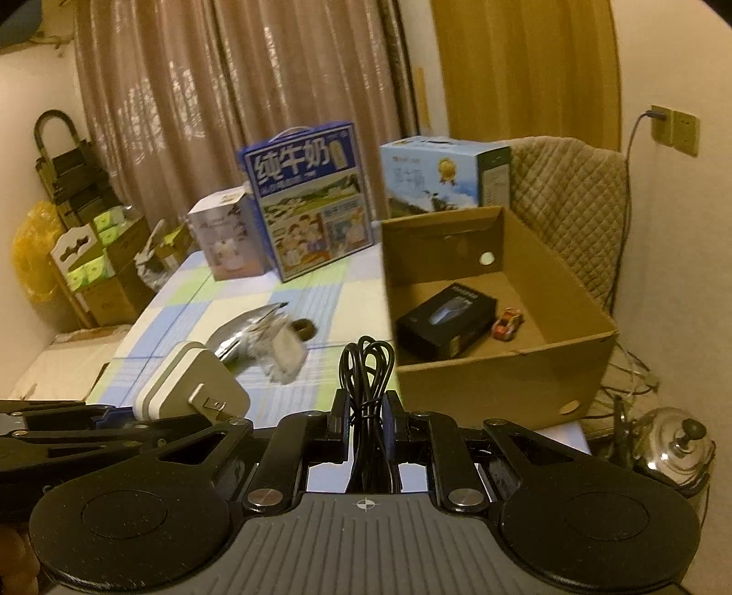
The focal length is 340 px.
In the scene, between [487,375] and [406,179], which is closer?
[487,375]

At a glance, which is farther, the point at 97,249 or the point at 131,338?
the point at 97,249

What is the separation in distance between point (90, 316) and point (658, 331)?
2181mm

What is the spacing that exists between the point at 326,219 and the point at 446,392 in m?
0.496

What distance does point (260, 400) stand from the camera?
1.490ft

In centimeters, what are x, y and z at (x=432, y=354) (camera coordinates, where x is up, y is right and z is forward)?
(-4.8, 8.7, 43.5)

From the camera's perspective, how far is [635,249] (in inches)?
28.22

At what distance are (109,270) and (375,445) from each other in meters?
1.461

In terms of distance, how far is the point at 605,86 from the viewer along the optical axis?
57.6 centimetres

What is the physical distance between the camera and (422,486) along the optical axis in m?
0.308

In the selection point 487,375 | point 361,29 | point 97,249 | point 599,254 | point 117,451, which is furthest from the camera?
point 97,249

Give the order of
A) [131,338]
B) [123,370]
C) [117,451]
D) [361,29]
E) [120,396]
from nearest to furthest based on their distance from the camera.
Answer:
[117,451] → [120,396] → [123,370] → [131,338] → [361,29]

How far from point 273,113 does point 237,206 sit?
1.140 m

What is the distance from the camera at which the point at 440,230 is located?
0.548 m

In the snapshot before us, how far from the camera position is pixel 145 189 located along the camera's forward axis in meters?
1.648

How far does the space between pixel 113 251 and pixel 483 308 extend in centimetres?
141.1

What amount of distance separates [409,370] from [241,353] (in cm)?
32.6

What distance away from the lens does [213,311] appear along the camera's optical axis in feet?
2.193

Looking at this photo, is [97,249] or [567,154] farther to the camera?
[97,249]

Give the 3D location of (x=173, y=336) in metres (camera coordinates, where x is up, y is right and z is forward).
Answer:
(-0.038, -0.390, 0.623)

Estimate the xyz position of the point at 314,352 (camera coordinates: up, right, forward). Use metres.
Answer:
(-0.054, -0.077, 0.519)

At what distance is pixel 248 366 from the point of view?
1.695ft

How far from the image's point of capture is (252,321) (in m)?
0.520
